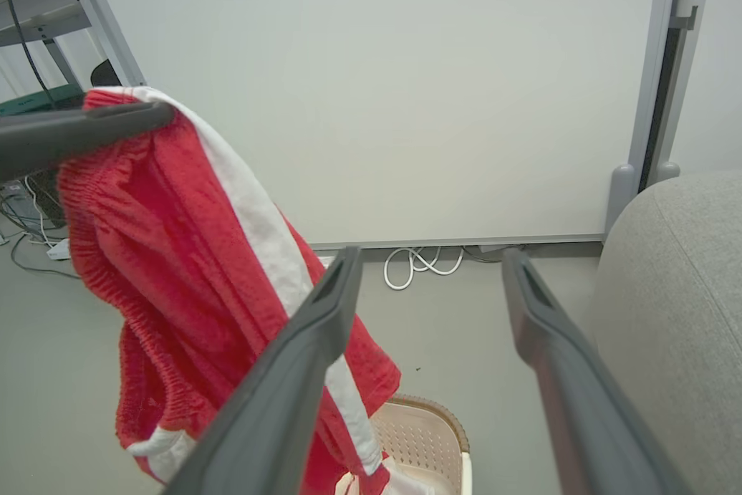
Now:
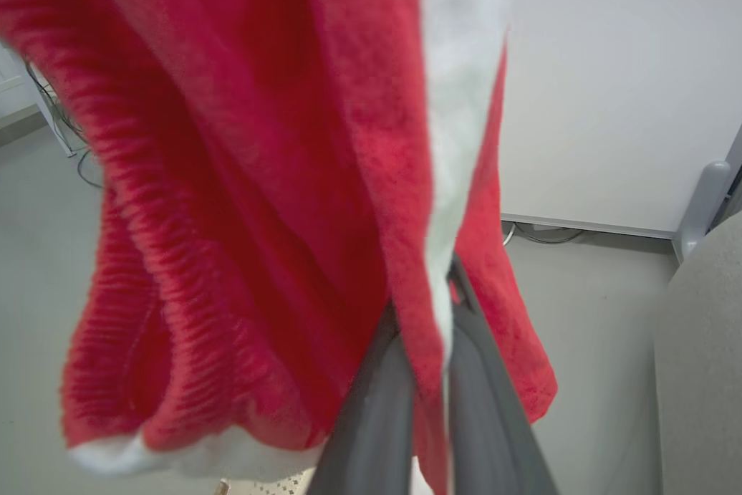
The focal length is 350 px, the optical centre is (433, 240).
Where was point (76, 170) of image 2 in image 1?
[10, 256]
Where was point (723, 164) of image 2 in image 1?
[627, 166]
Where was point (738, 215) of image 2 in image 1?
[635, 199]
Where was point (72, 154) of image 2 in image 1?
[5, 241]
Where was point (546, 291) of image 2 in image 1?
[498, 305]
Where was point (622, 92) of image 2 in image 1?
[529, 116]
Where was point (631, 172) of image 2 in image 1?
[552, 185]
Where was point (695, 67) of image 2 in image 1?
[584, 88]
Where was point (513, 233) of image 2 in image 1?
[462, 257]
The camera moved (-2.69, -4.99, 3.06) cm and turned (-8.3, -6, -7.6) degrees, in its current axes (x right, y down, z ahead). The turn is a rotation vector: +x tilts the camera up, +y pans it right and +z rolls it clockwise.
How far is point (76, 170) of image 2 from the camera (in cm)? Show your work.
In image 1: (10, 256)
Lens distortion: too large to triangulate
Depth by eye ≈ 132.7 cm
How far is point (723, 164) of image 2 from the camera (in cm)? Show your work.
In image 1: (627, 166)
Lens distortion: too large to triangulate
Depth by eye ≈ 57.2 cm
